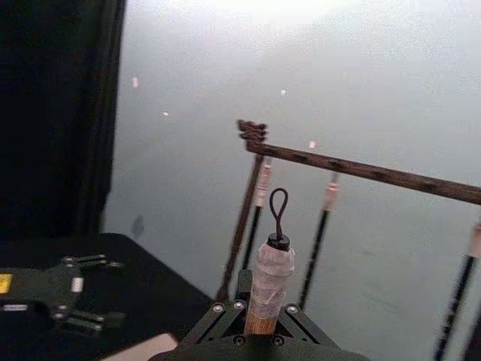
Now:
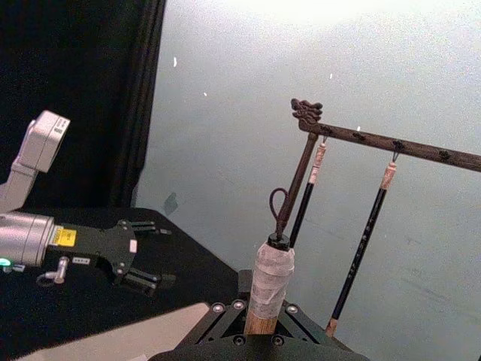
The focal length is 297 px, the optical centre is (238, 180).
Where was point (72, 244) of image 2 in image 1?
[6, 291]
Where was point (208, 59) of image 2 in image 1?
[167, 79]
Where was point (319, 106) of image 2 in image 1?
[264, 127]
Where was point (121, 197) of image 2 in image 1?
[87, 223]
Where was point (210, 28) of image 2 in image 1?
[168, 48]
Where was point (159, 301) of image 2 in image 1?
[119, 335]
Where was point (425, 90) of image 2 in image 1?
[369, 105]
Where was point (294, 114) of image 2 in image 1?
[241, 135]
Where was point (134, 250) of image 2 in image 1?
[77, 289]
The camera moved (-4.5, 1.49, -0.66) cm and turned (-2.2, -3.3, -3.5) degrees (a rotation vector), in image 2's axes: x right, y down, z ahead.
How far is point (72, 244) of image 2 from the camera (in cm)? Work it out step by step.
Same point in image 1: (6, 291)
Lens distortion: small
With the camera's turn undone = (6, 291) rotated by (2.2, 3.3, 3.5) degrees = (29, 261)
Disparity in x = 29 - 72 = -43 px
Pixels from centre = 29 - 238 = -209 px
Depth = (focal length * move right - pixels from centre * move ahead) / disparity = (297 * (-4.5) - (-209) * (-0.66)) / (-43) = (-1336.5 - 137.94) / (-43) = -1474.44 / (-43) = 34.3 cm
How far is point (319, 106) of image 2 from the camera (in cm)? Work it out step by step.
Same point in image 1: (264, 127)
Lens distortion: small
With the camera's turn undone = (264, 127) rotated by (2.2, 3.3, 3.5) degrees = (285, 117)
Disparity in x = 285 - 319 = -34 px
Pixels from centre = 285 - 238 = 47 px
Depth = (focal length * move right - pixels from centre * move ahead) / disparity = (297 * (-4.5) - 47 * (-0.66)) / (-34) = (-1336.5 - (-31.02)) / (-34) = -1305.48 / (-34) = 38.4 cm
